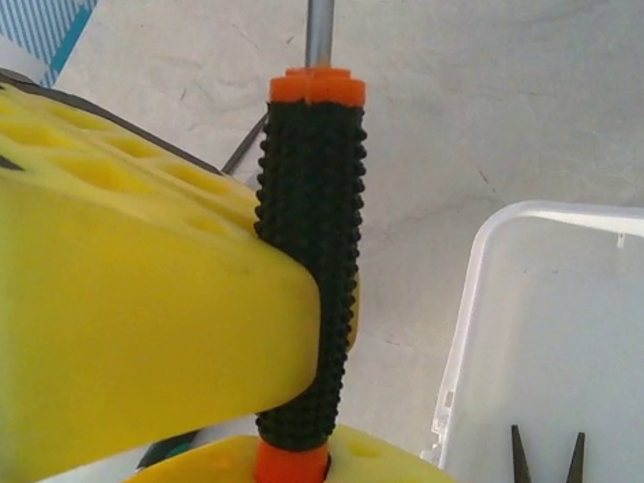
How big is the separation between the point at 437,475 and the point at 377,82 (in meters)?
0.352

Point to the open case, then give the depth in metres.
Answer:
[607, 366], 0.274 metres

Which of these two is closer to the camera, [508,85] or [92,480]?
[508,85]

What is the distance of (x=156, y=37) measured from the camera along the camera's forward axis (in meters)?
0.541

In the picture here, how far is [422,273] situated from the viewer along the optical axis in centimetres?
33.5

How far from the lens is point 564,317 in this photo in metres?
0.290

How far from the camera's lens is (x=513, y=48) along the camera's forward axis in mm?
355

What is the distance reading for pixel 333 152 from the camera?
0.064 metres

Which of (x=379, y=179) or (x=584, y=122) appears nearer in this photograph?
(x=584, y=122)

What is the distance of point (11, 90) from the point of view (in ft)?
0.280

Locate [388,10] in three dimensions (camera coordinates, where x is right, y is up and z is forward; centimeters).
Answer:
(4.9, 17.3, 41.1)

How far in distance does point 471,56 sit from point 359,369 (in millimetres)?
217

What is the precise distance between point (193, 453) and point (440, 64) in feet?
1.142

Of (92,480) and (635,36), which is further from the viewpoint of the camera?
(92,480)

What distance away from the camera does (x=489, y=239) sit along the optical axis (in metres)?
0.250

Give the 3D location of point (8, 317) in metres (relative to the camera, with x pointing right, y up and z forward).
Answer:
(-0.031, -0.007, 0.050)

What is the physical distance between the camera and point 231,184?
3.58 inches

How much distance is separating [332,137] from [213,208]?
0.022m
